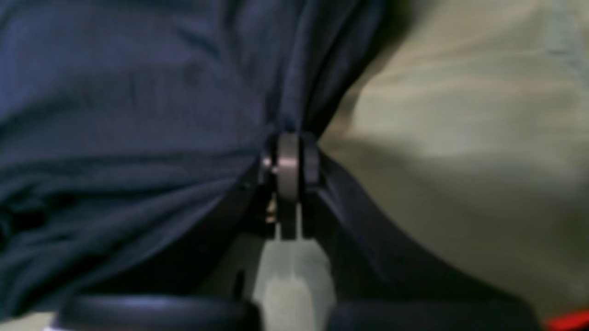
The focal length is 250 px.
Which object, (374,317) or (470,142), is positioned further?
(470,142)

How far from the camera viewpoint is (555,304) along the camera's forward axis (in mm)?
103

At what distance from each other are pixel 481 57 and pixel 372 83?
0.054 metres

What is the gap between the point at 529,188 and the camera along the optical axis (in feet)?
0.369

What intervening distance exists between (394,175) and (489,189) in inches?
1.66

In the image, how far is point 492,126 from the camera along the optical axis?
0.392ft

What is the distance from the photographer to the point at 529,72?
0.119 meters

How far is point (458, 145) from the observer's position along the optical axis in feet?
0.399

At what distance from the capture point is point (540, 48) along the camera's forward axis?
0.120m

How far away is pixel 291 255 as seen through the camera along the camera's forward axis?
13.2 cm

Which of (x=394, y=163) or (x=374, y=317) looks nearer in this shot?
(x=374, y=317)

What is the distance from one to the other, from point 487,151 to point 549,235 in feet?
0.142

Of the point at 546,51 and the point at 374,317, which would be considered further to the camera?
the point at 546,51

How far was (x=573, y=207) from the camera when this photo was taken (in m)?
0.108

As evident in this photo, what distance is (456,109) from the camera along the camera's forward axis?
124mm

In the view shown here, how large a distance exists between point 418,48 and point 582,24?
0.235 feet

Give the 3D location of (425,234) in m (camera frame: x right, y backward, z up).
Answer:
(0.061, -0.118, -0.032)

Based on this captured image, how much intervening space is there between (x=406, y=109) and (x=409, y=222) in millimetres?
57

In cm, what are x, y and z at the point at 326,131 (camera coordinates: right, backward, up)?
(1.7, -13.3, 1.8)

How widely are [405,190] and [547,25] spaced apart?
10.5cm

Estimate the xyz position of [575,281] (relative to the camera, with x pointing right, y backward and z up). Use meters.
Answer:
(0.118, -0.103, -0.049)
